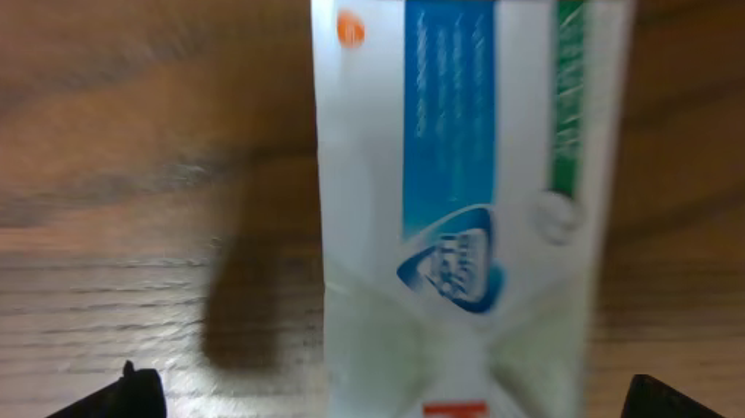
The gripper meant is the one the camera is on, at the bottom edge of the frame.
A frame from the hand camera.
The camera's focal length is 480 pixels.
Operator: fingertip offset to the white Panadol box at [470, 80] in gripper frame?
Robot: right 16 mm, then up 60 mm, then forward 33 mm
